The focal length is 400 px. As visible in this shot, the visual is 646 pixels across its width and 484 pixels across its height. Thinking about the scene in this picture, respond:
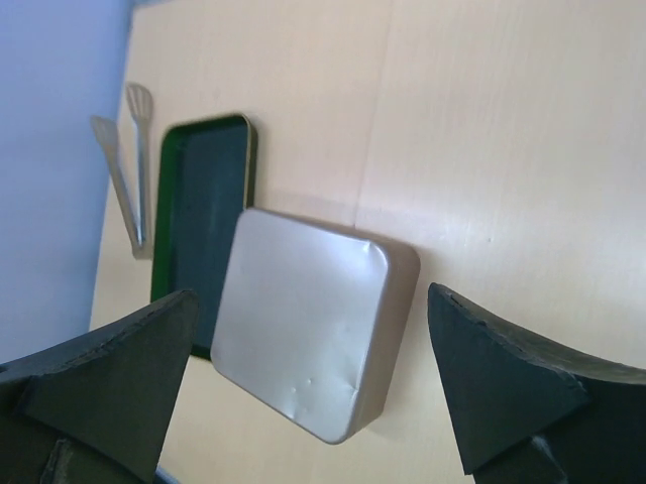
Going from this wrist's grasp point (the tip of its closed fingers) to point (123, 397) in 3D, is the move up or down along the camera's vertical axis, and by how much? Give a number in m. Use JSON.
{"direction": "down", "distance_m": 0.018}

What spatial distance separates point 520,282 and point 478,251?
4.3 centimetres

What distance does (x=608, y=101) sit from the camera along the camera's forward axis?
12.03 inches

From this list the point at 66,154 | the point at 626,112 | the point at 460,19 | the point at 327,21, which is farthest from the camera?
the point at 66,154

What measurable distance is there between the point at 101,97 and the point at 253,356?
1.891ft

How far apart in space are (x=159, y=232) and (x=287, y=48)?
0.319 m

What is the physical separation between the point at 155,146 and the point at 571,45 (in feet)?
1.862

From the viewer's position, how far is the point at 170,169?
600mm

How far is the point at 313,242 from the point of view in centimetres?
36.9

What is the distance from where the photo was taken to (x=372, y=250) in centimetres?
33.6

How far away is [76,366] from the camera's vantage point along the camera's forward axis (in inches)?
3.09

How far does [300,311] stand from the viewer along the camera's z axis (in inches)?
14.64

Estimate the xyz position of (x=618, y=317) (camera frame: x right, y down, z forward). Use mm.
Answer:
(219, 54, 294)

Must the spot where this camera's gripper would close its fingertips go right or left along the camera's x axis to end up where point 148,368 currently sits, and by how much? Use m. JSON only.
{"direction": "left", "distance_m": 0.043}

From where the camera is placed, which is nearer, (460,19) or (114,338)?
(114,338)

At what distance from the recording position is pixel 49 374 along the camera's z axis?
7.3cm

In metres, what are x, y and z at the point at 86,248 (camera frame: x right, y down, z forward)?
(-0.440, 0.007, 0.730)

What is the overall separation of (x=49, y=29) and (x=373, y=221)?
0.610 metres

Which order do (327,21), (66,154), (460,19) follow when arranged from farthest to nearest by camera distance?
(66,154) → (327,21) → (460,19)

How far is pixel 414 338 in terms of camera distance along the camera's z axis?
0.379 metres

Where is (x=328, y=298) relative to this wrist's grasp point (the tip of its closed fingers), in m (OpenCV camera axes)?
(0.008, 0.029, 0.206)

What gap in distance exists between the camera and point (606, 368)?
7.3 centimetres

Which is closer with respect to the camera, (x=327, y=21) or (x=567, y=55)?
(x=567, y=55)

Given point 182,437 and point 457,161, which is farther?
point 182,437

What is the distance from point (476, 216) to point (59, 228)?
0.683 metres

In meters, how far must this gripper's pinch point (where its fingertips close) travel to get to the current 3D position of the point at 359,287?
0.194

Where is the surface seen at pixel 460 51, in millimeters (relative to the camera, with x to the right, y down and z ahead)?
(128, -182, 372)
